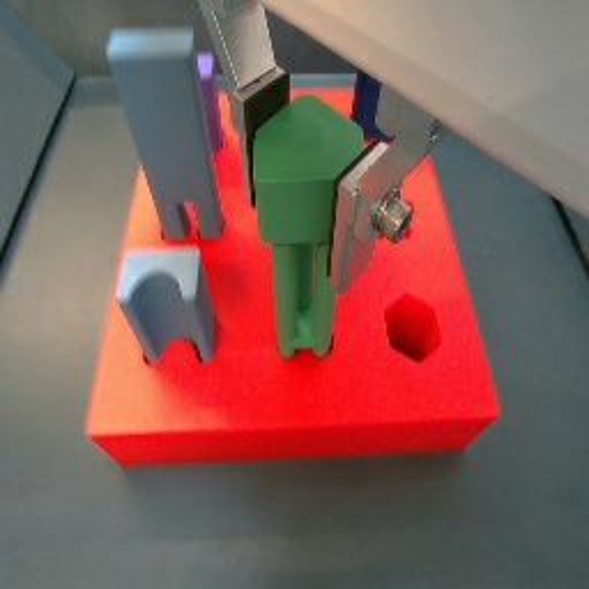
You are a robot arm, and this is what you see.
The point at column 77, row 350 and the board seen at column 300, row 403 sit about 17.8 cm from each other.
Measured point to point, the point at column 178, row 261 and the point at column 279, row 205 are 6.8 cm apart.
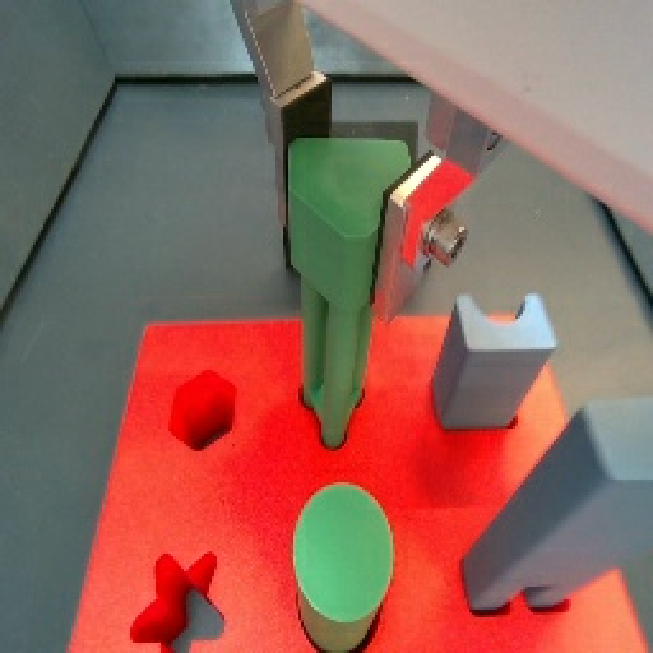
The point at column 292, row 498 and the red board seen at column 243, row 498 sit about 2.3 cm from each other.
Measured point to point, the point at column 47, row 368 and the point at column 572, row 610 are 32.3 cm apart.
